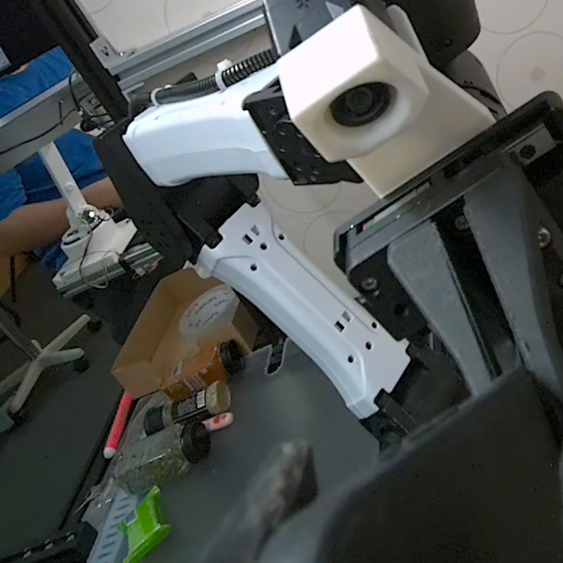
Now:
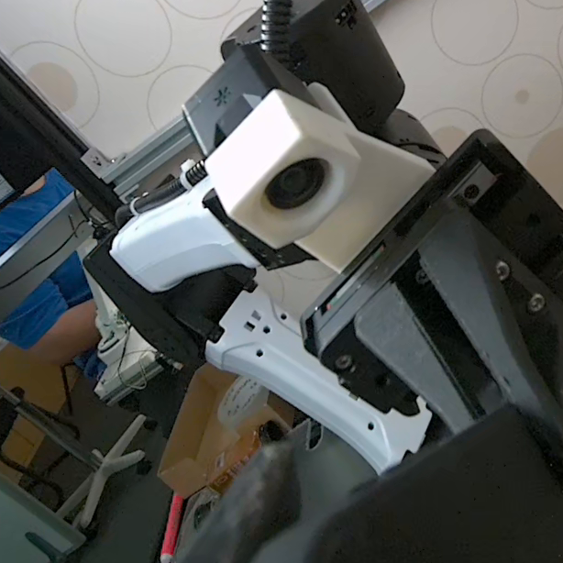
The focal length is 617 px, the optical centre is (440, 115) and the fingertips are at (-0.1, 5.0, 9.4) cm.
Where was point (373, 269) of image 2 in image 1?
[415, 203]
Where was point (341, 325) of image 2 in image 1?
[374, 250]
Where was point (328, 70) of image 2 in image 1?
out of view
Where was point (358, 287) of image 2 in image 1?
[396, 217]
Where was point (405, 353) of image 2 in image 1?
[433, 293]
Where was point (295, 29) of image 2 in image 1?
out of view
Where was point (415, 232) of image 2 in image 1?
[464, 178]
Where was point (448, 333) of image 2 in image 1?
[478, 285]
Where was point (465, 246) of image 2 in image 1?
[511, 204]
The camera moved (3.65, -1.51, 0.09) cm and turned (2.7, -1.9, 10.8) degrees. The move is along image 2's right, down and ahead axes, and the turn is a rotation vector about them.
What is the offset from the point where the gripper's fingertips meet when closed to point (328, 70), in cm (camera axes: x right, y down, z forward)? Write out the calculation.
Same point in image 1: out of view, so can't triangulate
Estimated depth ≈ 26.0 cm
Right of the camera = (x − centre x) × depth ÷ focal length = (328 − 440) × 26.0 ÷ 617 = -4.7 cm
Down from the camera = (y − centre y) × depth ÷ focal length = (70 − 115) × 26.0 ÷ 617 = -1.9 cm
From the fingertips = (right, down, depth) − fingertips = (-4.7, -1.9, 26.0) − (-0.1, 5.0, 9.4) = (-4.6, -6.9, 16.6) cm
If I closed now, would that point be between the fingertips? no
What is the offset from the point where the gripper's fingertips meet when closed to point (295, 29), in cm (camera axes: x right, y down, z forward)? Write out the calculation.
Same point in image 1: out of view, so can't triangulate
Estimated depth ≈ 25.0 cm
Right of the camera ≈ -5.9 cm
Down from the camera ≈ -3.3 cm
From the fingertips = (right, down, depth) − fingertips = (-5.9, -3.3, 25.0) − (-0.1, 5.0, 9.4) = (-5.8, -8.3, 15.6) cm
If I closed now, would that point be between the fingertips? no
